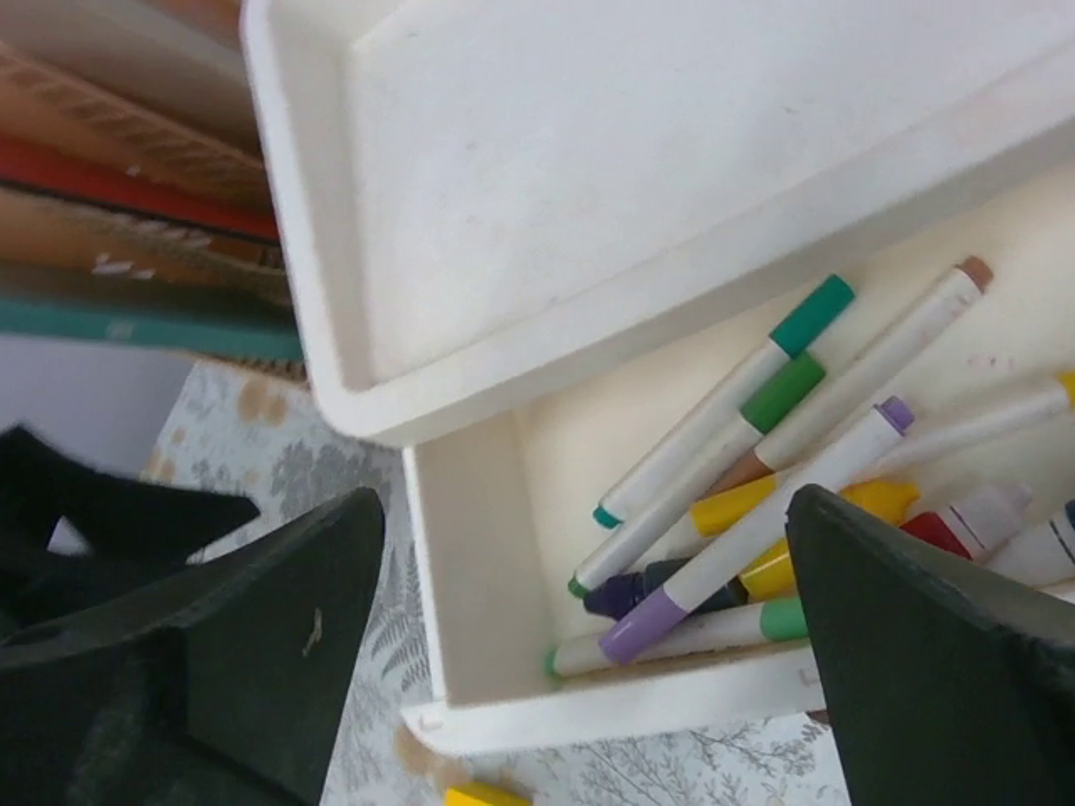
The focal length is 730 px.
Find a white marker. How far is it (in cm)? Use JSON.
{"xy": [870, 437], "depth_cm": 22.2}
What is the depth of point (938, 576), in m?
0.092
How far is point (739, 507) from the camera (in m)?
0.238
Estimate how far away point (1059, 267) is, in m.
0.219
